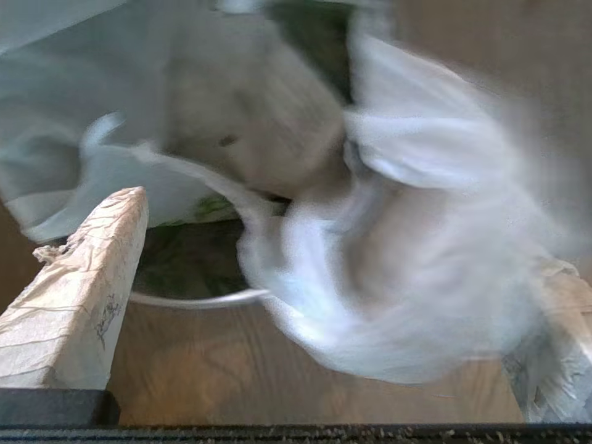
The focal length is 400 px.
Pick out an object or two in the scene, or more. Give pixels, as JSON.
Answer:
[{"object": "trash bag", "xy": [363, 247]}]

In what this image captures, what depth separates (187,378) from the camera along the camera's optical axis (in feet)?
1.959

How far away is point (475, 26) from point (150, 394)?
2.212 ft

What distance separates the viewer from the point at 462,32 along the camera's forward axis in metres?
0.472

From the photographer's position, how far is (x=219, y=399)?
0.605 metres

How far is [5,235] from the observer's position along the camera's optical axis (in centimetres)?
54.8

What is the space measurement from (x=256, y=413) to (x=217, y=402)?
0.062 m

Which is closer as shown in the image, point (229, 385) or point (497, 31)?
point (497, 31)

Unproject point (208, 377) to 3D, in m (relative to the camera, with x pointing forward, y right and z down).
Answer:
(0.595, -0.133, 0.237)

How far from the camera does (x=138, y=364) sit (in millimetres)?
594

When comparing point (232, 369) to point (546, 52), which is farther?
point (232, 369)

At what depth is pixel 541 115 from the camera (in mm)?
494

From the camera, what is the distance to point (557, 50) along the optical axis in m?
0.474

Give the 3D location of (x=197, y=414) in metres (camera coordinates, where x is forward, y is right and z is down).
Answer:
(0.614, -0.157, 0.304)

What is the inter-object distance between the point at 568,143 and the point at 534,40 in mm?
129

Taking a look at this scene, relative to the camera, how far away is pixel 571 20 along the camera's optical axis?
1.527ft

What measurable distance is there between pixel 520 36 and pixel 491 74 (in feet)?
0.160
